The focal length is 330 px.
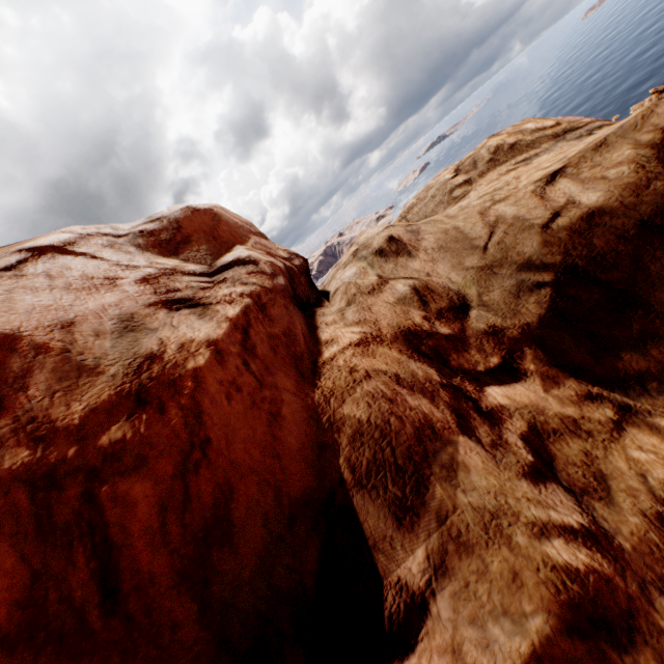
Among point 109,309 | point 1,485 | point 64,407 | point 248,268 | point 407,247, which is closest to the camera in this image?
point 1,485

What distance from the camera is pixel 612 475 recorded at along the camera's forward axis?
353 centimetres

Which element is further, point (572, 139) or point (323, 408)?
point (572, 139)

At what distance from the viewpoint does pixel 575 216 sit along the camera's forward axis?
511cm

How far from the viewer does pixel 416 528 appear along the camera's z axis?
305 centimetres

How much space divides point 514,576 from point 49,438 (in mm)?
3791

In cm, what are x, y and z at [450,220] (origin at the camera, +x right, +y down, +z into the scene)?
(279, -262, 780)

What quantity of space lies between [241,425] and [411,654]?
231 cm

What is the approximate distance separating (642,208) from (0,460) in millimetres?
7621

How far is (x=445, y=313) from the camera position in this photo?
575 cm

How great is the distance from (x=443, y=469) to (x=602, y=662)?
5.07ft

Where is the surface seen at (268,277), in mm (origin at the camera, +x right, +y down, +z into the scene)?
(-1077, -920, 5605)

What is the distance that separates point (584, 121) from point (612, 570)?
9.57m

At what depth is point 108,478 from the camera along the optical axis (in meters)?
2.46

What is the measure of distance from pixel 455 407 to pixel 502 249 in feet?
10.7

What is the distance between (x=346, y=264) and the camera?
27.7 ft

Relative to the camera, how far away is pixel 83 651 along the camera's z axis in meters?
2.28

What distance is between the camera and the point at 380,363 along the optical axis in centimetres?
471

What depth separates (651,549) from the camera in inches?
115

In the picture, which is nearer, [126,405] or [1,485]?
[1,485]

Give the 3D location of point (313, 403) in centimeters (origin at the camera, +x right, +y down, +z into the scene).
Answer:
(-22, 88, 411)

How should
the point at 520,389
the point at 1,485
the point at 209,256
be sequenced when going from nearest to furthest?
the point at 1,485
the point at 520,389
the point at 209,256
